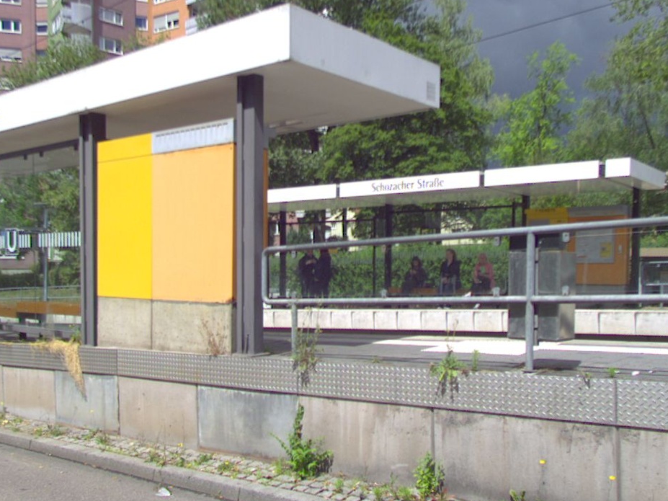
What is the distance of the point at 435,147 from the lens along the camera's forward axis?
120 ft

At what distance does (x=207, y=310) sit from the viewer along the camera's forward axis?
20.7ft

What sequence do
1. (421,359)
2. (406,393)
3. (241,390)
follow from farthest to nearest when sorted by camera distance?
(241,390)
(421,359)
(406,393)

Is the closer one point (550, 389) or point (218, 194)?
point (550, 389)

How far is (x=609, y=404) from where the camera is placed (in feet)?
13.6

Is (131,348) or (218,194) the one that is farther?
(131,348)

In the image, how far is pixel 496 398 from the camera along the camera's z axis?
15.0 ft

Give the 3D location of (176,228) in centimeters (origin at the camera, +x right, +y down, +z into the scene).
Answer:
(-145, -20, 656)

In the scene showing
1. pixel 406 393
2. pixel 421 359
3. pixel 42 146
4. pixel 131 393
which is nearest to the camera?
pixel 406 393

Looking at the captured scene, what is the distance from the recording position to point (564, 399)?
4.29 meters

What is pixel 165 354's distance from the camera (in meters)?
6.54

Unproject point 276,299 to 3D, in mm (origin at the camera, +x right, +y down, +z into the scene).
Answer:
(-480, 392, 5908)

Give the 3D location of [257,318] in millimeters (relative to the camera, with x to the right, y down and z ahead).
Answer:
(-649, 559, 5996)

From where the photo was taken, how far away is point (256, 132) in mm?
6043

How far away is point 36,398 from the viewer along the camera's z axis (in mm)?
7952

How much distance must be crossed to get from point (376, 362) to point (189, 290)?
210 cm

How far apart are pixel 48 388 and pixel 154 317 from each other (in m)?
2.04

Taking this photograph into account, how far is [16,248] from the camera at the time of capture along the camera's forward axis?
8667 mm

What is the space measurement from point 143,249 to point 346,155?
29085 mm

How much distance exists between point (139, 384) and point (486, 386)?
3.64m

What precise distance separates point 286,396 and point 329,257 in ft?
44.6

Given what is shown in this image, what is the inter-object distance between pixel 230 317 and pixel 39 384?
3.22 m

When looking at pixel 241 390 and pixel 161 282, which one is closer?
pixel 241 390
